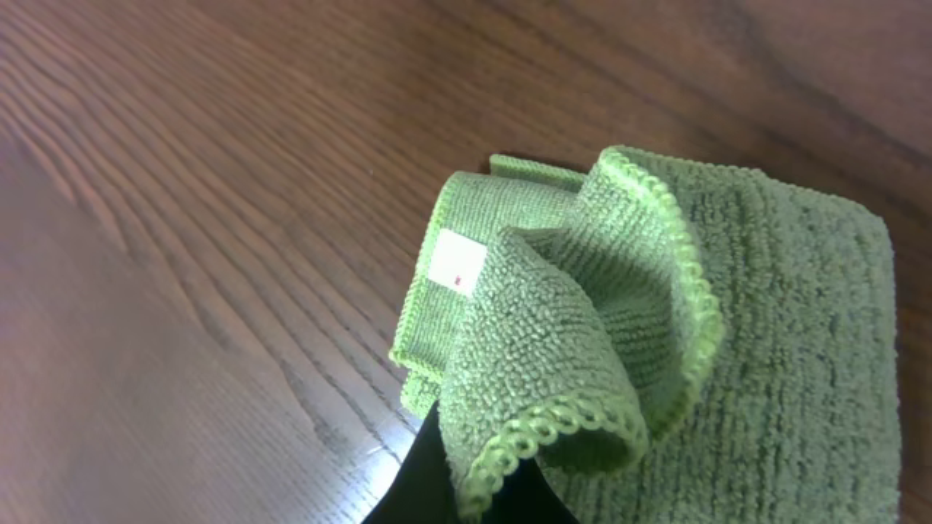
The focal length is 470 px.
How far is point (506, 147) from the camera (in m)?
0.199
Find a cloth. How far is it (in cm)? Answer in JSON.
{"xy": [661, 355], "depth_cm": 8.0}
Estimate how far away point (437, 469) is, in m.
0.065
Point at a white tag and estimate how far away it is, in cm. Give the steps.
Pixel: (457, 259)
Edges: (446, 285), (466, 237)
Size in the image = √((466 - 446)² + (285 - 237)²) = 52 px
True size ≈ 2.0 cm
Distance = focal length × true size / size in the image = 470 × 2.0 / 52 = 18.1 cm
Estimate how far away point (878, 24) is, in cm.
15.8
